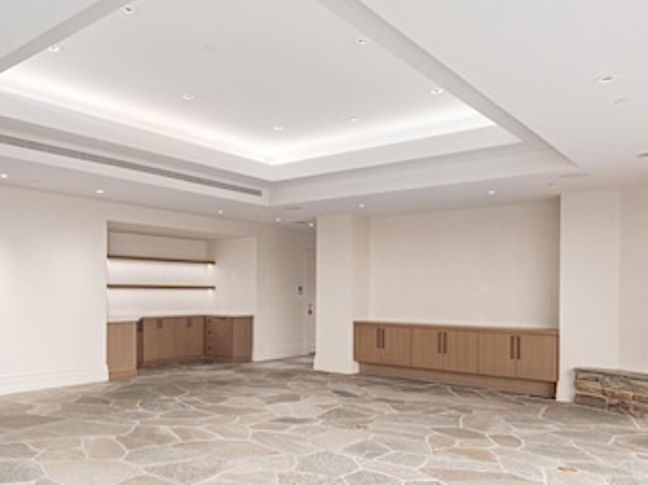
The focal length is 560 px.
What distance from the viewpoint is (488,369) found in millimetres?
9168

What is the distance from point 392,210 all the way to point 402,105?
3802 millimetres

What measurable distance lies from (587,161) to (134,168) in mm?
5355

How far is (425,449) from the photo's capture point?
5.51 meters

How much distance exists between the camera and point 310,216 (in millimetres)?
10899

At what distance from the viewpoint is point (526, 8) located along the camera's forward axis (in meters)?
3.34

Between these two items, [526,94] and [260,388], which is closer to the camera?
[526,94]

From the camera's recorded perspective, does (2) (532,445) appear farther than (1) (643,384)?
No

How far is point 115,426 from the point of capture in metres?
5.70

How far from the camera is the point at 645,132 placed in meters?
5.85

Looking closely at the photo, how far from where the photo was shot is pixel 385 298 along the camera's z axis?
10.9 meters

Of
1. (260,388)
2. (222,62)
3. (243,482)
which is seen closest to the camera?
(243,482)

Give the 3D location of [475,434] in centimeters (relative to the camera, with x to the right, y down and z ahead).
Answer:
(156, 206, 624)

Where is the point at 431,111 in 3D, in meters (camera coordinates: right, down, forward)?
(1.19, -1.52, 7.06)

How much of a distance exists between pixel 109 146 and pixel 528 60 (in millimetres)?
4479

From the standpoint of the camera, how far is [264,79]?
5.75 m

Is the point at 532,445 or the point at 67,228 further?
the point at 67,228

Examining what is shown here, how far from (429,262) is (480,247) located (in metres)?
0.92

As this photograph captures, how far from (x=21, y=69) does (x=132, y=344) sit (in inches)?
211

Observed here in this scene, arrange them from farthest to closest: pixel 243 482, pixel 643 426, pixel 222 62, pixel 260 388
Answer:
pixel 260 388 > pixel 643 426 > pixel 222 62 > pixel 243 482

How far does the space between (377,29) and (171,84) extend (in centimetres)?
281

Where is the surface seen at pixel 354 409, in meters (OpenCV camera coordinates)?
(0.35, 2.15, 7.22)

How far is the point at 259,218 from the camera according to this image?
10983mm
